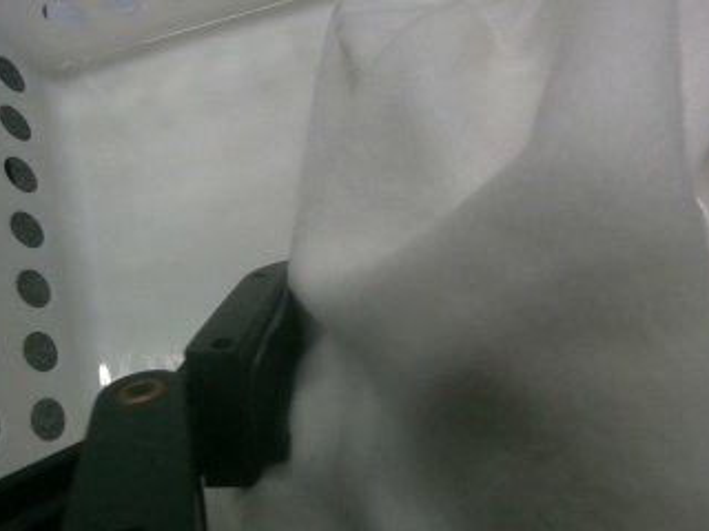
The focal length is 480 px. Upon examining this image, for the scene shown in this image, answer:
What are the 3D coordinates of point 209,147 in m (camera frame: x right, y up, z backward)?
(-0.038, 0.031, -0.129)

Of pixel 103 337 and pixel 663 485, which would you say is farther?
pixel 103 337

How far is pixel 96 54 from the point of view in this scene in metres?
0.134

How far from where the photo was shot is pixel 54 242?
0.118 meters

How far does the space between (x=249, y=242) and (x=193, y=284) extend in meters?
0.017

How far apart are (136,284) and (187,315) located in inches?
0.61

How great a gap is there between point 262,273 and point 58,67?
90mm

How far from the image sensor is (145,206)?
0.126 meters

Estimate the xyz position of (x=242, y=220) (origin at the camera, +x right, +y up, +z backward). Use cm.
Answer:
(-2.8, 1.1, -12.3)

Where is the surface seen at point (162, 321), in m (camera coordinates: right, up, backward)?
(-0.046, -0.014, -0.119)

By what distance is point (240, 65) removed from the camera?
0.133 metres

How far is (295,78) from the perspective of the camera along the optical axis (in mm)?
131

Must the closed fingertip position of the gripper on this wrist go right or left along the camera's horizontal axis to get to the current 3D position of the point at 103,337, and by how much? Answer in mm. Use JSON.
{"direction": "left", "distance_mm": 78}

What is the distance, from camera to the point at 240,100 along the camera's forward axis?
13.1cm

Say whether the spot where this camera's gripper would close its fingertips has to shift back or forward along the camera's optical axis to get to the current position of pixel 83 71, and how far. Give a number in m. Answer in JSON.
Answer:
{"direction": "forward", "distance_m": 0.023}

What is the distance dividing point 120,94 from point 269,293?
0.282 ft

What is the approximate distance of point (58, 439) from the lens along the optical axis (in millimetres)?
101

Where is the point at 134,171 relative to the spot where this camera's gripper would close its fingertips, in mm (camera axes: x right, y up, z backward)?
(-75, 32, -17)

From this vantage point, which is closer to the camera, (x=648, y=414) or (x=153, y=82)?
(x=648, y=414)

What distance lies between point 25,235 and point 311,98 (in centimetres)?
7.4

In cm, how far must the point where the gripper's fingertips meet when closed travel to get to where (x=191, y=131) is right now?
7.7

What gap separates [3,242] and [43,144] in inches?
1.32

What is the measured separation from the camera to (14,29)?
122 mm

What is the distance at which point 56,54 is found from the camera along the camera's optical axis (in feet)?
0.431

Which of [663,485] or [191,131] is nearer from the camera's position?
[663,485]
